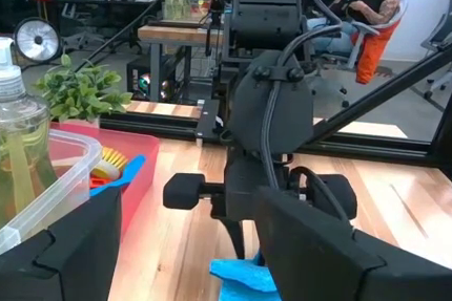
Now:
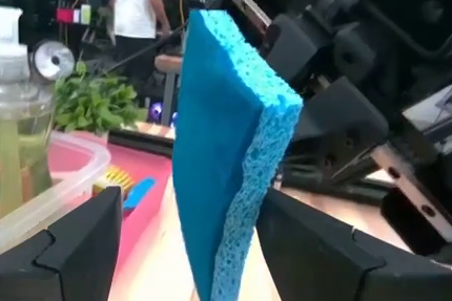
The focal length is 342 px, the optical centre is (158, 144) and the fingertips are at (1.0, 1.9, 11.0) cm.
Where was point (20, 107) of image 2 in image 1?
[22, 120]
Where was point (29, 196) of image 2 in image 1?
[39, 188]
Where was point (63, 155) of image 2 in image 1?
[61, 148]
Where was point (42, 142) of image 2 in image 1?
[42, 141]
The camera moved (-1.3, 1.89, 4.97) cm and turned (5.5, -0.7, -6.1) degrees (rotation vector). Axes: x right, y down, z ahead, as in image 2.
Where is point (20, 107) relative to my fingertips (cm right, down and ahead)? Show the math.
In image 1: (22, 120)
Lens distortion: small
With the camera's turn undone = (22, 120) rotated by (-5.5, 0.7, 6.1) degrees = (29, 139)
Parallax in y = 139 - 107 = 32 px
Pixels from centre = 139 - 144 = -5 px
Depth = (focal length × move down - pixels from centre × move ahead) / parallax = (342 × 1.89 - (-5) × 4.97) / 32 = (646.38 - (-24.85)) / 32 = 671.23 / 32 = 21.0 cm
Right of the camera = (x - centre x) × depth / focal length = (20 - 158) × 21.0 / 342 = -8.5 cm
Down from the camera = (y - centre y) × depth / focal length = (107 - 144) × 21.0 / 342 = -2.3 cm
From the fingertips = (right, down, depth) - fingertips = (-8.5, -2.3, 21.0) - (1.0, 1.9, 11.0) = (-9.5, -4.2, 10.0) cm
Between the fingers? no
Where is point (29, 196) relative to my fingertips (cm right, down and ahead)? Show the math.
In image 1: (39, 188)
Lens distortion: small
With the camera's turn undone = (39, 188) rotated by (-5.5, 0.7, 6.1) degrees = (36, 209)
Parallax in y = 209 - 196 = 13 px
Pixels from centre = 209 - 144 = 65 px
Depth = (focal length × move down - pixels from centre × move ahead) / parallax = (342 × 1.89 - 65 × 4.97) / 13 = (646.38 - 323.05) / 13 = 323.33 / 13 = 24.9 cm
Right of the camera = (x - centre x) × depth / focal length = (29 - 158) × 24.9 / 342 = -9.4 cm
Down from the camera = (y - centre y) × depth / focal length = (196 - 144) × 24.9 / 342 = 3.8 cm
From the fingertips = (right, down, depth) - fingertips = (-9.4, 3.8, 24.9) - (1.0, 1.9, 11.0) = (-10.4, 1.9, 13.9) cm
Between the fingers? no
